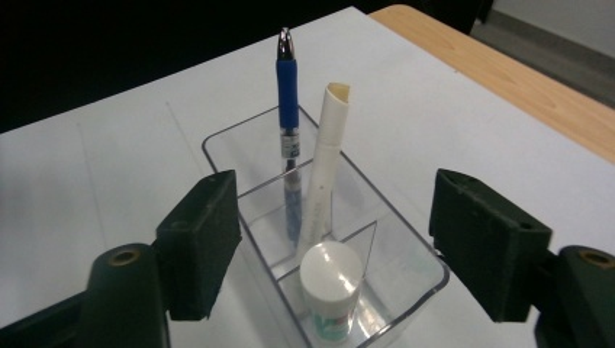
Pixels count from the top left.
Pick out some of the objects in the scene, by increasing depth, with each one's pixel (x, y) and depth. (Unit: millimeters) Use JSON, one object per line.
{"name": "white cylindrical bottle", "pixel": [331, 271], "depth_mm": 127}
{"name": "white marker", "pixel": [334, 113], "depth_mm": 148}
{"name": "clear plastic organizer", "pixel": [402, 271], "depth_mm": 154}
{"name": "blue pen", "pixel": [286, 67], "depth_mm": 168}

